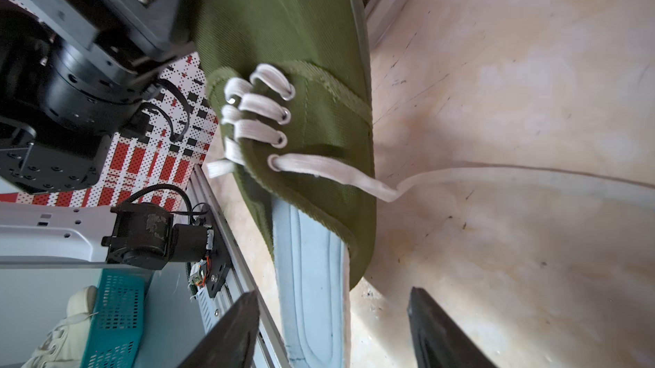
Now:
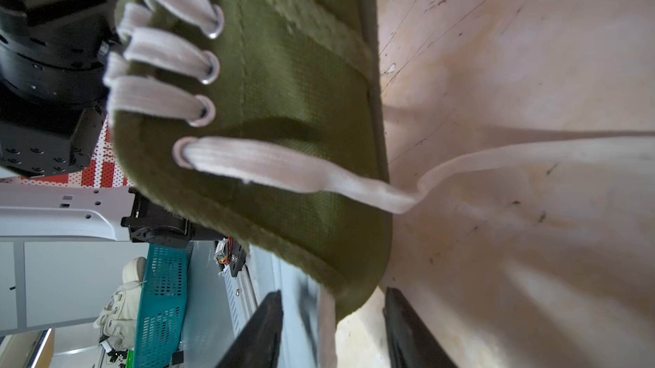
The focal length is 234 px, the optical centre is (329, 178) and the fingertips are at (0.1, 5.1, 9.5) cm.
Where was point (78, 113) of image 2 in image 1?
[100, 138]
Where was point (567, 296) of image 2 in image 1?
[478, 273]
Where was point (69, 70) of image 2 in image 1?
[116, 104]
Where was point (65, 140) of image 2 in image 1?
[88, 160]
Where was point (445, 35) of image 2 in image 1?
[405, 104]
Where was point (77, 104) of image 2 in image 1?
[104, 131]
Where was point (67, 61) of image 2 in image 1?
[118, 98]
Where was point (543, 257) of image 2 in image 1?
[465, 250]
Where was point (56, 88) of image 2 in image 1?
[96, 117]
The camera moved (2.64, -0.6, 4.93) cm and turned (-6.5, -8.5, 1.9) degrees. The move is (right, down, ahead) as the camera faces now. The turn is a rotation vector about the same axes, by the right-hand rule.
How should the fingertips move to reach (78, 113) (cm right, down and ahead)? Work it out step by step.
In image 1: (100, 138)
Lens distortion: small
With the camera's turn undone = (100, 138) rotated by (6.5, 8.5, -1.9) degrees = (154, 123)
Disparity in x = 154 - 78 = 76 px
Pixels from centre = 154 - 329 = -175 px
Depth = (focal length * move right - pixels from centre * move ahead) / disparity = (234 * 2.64 - (-175) * 4.93) / 76 = (617.76 - (-862.75)) / 76 = 1480.51 / 76 = 19.5 cm
Right of the camera ~ -21.0 cm
Down from the camera ~ -5.0 cm
Offset = (right, down, depth) - fingertips = (-21.0, -5.0, 19.5) - (0.1, 5.1, 9.5) = (-21.1, -10.1, 10.0) cm
Would closing now pinch that exact spot? no
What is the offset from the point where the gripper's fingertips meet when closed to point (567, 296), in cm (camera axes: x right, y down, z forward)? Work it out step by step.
In image 1: (478, 273)
Lens distortion: small
With the camera's turn undone = (478, 273) rotated by (6.5, 8.5, -1.9) degrees = (528, 246)
Disparity in y = 246 - 296 = -50 px
Pixels from centre = 246 - 178 = 68 px
Depth = (focal length * move down - pixels from centre * move ahead) / disparity = (234 * (-0.6) - 68 * 4.93) / (-50) = (-140.4 - 335.24) / (-50) = -475.64 / (-50) = 9.5 cm
Right of the camera ~ 9.7 cm
Down from the camera ~ 4.5 cm
Offset = (right, down, depth) - fingertips = (9.7, 4.5, 9.5) - (0.1, 5.1, 9.5) = (9.6, -0.6, 0.0) cm
Would closing now pinch that exact spot? no
